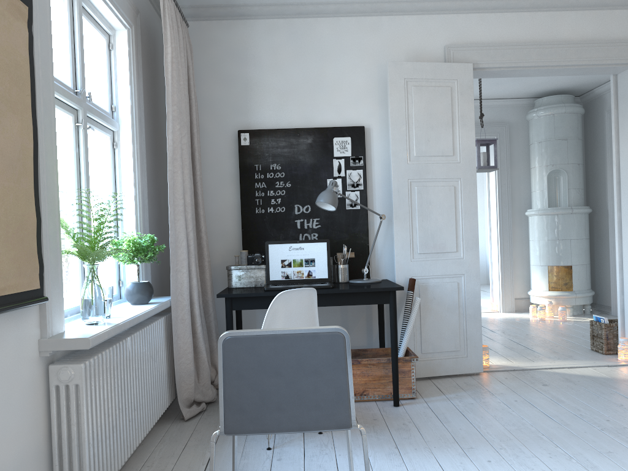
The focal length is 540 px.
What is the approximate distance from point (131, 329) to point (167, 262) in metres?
1.21

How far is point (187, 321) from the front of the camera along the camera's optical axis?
3.33m

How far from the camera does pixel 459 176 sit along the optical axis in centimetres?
406

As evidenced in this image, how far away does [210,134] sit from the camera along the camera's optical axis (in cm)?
410

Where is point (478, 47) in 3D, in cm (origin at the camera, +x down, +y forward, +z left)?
(-150, 411, -125)

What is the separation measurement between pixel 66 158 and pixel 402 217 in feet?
7.59

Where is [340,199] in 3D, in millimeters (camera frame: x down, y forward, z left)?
(-344, 4079, -196)

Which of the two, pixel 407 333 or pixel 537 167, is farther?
pixel 537 167

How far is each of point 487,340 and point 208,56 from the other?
3.70m

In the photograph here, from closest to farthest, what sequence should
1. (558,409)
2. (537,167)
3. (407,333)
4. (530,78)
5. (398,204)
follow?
(558,409) → (407,333) → (398,204) → (530,78) → (537,167)

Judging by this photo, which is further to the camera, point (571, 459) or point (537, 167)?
point (537, 167)

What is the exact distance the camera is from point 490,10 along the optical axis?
13.5 ft

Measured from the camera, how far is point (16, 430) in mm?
1800

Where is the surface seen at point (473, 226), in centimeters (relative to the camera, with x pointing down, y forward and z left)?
(-14, 409, -120)

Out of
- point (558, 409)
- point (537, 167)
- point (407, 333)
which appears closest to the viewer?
point (558, 409)

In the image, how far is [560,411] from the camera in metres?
3.22

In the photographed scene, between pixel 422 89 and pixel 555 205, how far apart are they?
3638 millimetres

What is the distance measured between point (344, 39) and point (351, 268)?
173 centimetres

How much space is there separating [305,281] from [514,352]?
225cm

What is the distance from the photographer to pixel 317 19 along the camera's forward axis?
4.12 meters

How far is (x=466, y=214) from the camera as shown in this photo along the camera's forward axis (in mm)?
4075

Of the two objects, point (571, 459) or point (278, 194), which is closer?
point (571, 459)

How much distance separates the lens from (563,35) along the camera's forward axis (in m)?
4.17
